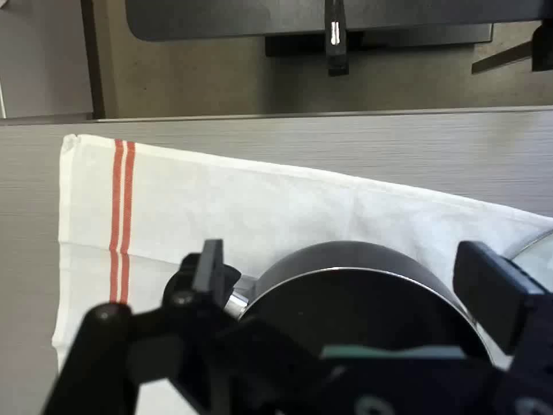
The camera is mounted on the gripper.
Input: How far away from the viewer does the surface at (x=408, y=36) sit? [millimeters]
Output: 1178 millimeters
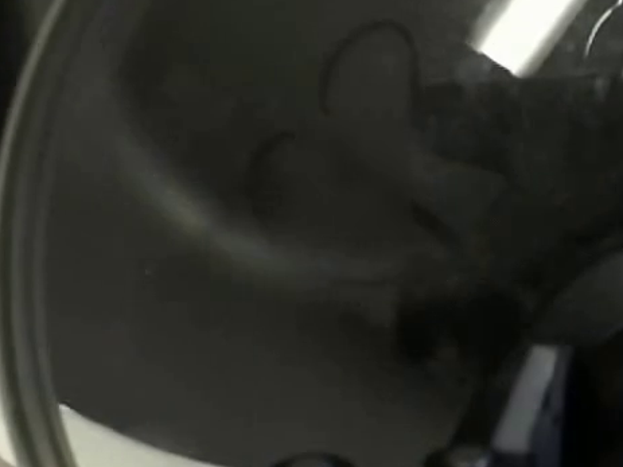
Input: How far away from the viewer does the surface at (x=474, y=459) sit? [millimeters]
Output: 119 millimeters
